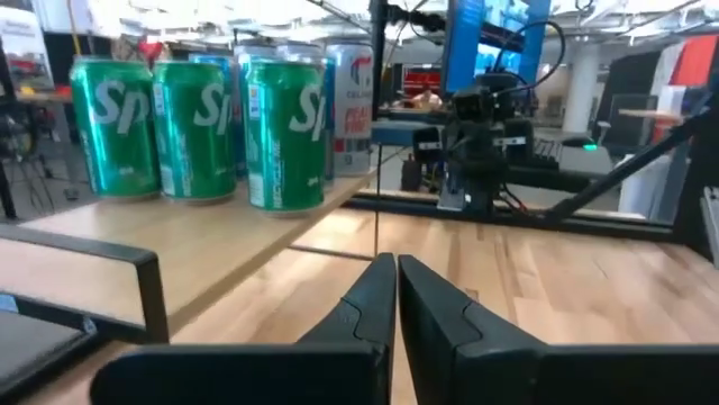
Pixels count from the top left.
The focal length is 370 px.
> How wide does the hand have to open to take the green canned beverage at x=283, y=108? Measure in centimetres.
I'd put it at 5.8 cm.
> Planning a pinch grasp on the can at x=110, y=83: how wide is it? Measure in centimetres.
About 6.0 cm across.
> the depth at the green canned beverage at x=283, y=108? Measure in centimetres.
It's roughly 27.2 cm from the lens.
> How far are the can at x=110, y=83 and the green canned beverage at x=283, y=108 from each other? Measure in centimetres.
Best guess: 15.0 cm.
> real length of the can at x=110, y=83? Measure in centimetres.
My estimate is 11.6 cm.
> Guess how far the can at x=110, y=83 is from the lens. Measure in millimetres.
Roughly 293 mm.
